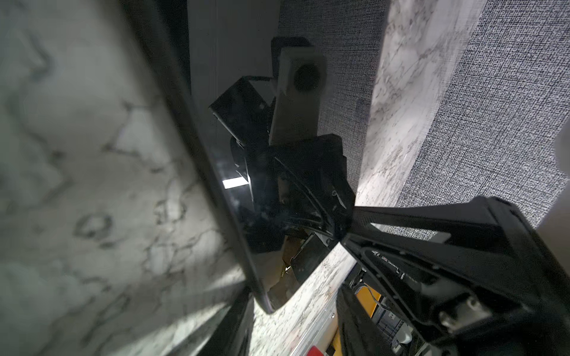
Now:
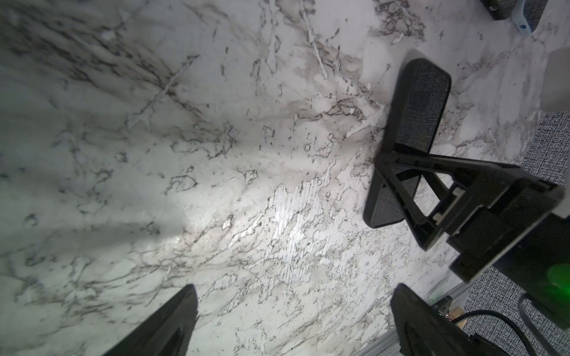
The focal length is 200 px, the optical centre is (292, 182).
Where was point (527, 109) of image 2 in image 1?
[476, 13]
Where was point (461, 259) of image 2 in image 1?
moved
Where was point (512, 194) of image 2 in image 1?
moved
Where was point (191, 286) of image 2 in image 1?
moved
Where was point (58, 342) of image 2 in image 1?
out of view
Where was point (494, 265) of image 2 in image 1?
moved
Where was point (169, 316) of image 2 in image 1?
on the gripper
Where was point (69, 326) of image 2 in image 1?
out of view
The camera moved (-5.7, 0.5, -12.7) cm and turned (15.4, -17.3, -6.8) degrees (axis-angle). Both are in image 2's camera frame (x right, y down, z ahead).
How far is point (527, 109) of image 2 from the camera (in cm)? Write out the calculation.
Same point in image 1: (476, 13)
Lens distortion: small, but non-square pixels can throw off triangulation
Depth ≈ 38.9 cm
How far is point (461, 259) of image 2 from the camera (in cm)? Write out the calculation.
Same point in image 1: it moved, so can't triangulate
Depth ≈ 13.1 cm
